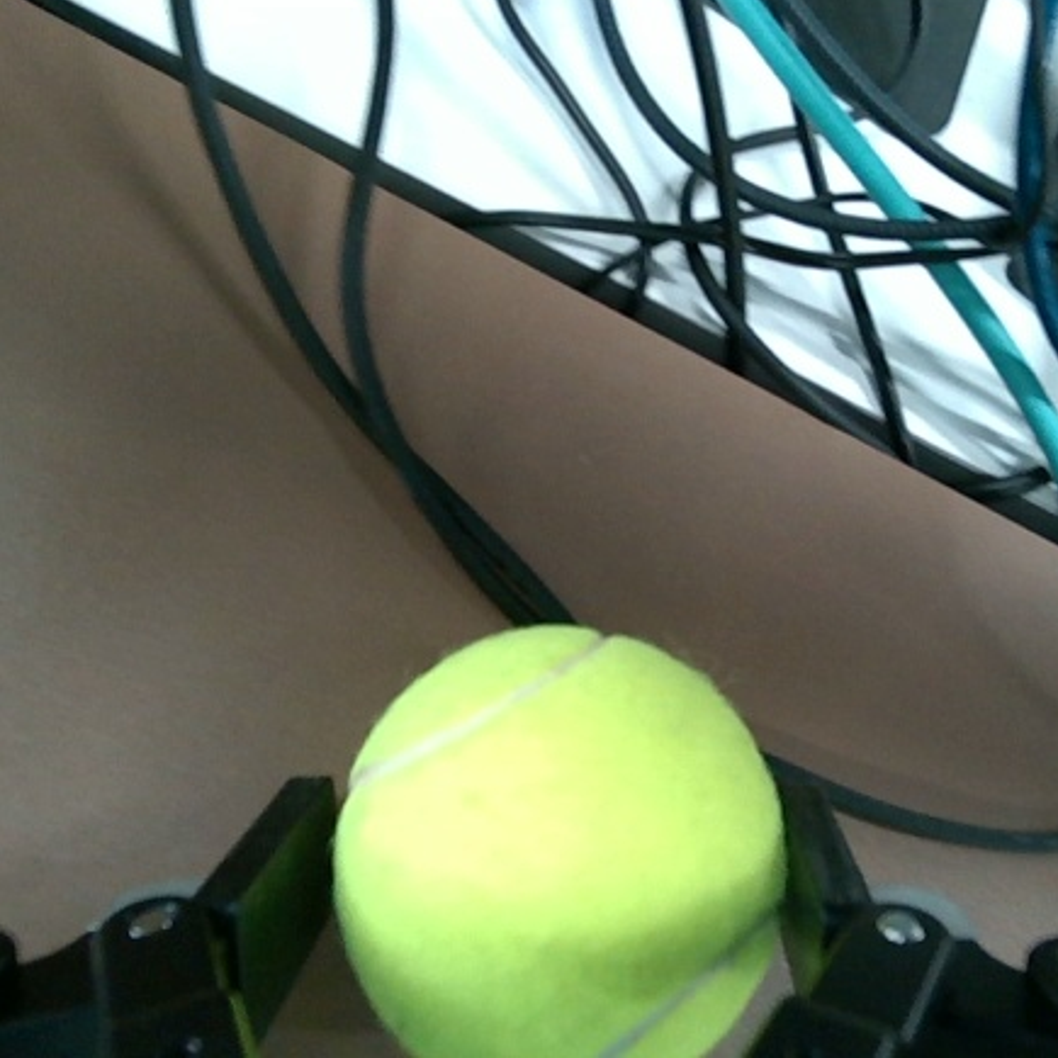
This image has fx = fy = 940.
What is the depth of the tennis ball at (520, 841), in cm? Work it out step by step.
Real size ≈ 6.2 cm
Endpoints: (336, 841), (781, 841)
Size in the image = 781 - 336 = 445 px
Distance = focal length × real size / size in the image = 940 × 6.2 / 445 = 13.1 cm
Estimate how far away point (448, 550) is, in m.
0.185
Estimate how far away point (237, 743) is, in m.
0.161
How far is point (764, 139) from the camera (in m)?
0.267
